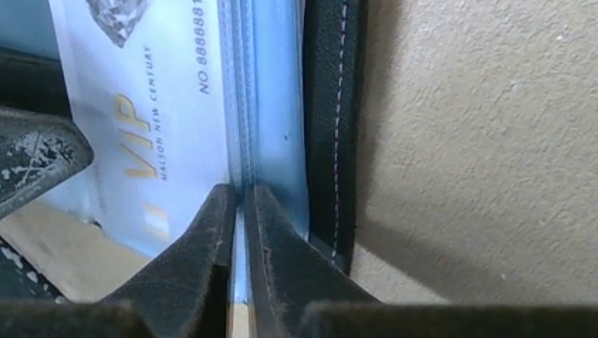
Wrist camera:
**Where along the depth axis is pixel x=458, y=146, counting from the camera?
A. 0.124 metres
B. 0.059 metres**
A

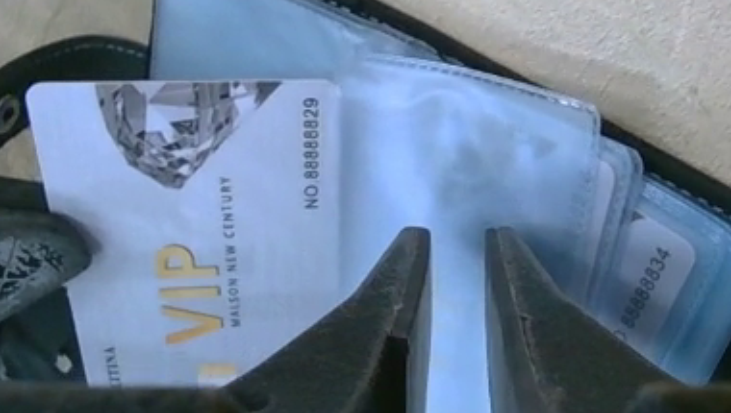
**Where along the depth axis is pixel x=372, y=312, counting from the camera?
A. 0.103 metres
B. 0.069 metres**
A

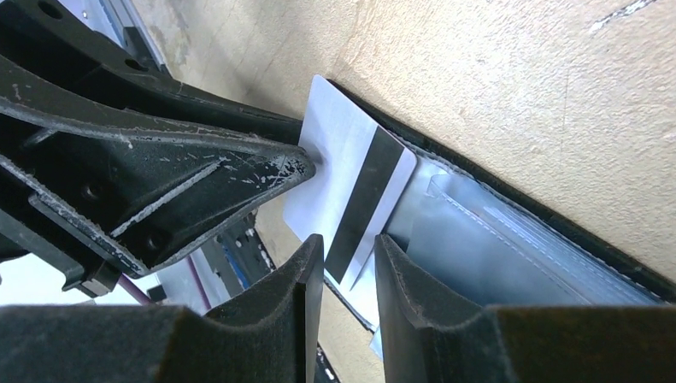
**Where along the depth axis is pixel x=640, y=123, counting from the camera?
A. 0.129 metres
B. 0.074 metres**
B

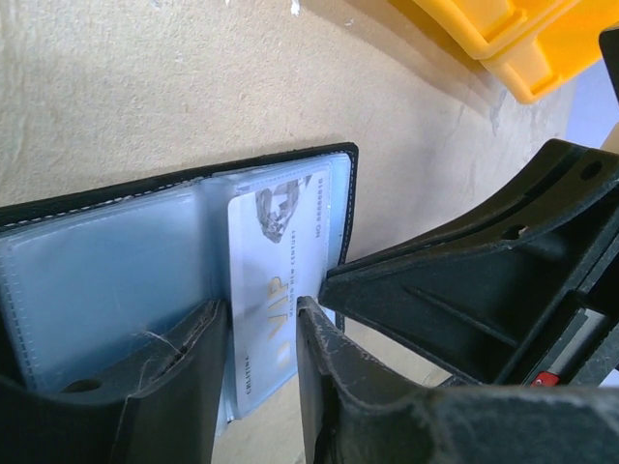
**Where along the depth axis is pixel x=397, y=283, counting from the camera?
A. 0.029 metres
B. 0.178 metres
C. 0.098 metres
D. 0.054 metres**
B

